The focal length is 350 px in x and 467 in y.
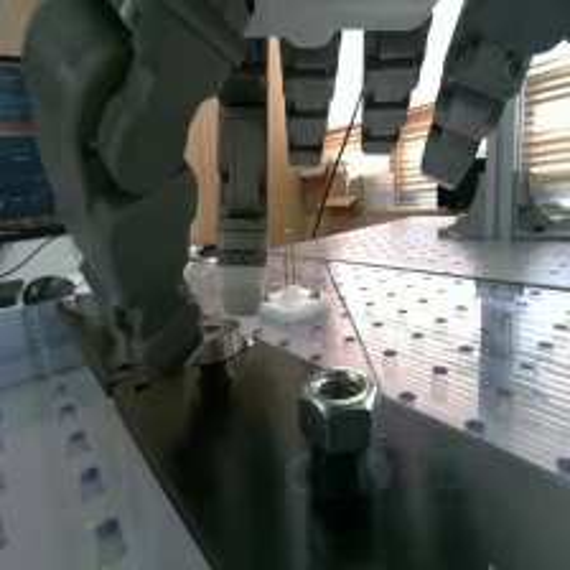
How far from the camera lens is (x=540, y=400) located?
0.119m

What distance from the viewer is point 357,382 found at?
0.091m

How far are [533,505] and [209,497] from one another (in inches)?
2.97

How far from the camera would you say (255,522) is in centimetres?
7.9

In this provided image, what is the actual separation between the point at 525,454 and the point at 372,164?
3.155 m

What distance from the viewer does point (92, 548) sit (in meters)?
0.086

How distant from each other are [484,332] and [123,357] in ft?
0.595

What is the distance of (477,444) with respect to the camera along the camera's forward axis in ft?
0.316

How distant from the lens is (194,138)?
8.605 ft

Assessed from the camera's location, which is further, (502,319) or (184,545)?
(502,319)

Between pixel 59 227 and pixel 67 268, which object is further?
pixel 67 268

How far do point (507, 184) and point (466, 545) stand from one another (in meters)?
0.401

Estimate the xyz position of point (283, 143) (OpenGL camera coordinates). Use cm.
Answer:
(-4.5, 99.5, -328.8)

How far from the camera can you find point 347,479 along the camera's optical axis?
0.083 metres

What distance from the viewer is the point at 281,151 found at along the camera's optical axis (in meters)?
3.267

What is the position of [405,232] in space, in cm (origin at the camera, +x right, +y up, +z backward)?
(17.9, 5.8, -53.1)

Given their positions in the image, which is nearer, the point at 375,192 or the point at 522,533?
the point at 522,533
